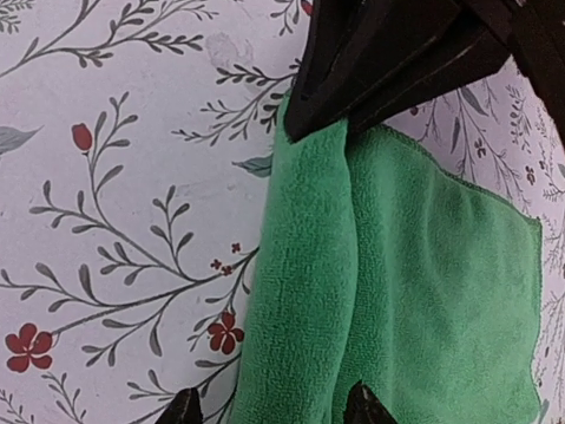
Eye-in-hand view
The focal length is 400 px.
If the green towel seen at (x=399, y=281) were nudged away from the picture's centre line, which way would it travel, right or left?
=> right
If the green towel seen at (x=399, y=281) were knocked straight sideways toward the farther of the photo's left and right edges, which edge would it head for, left or right?
=> left
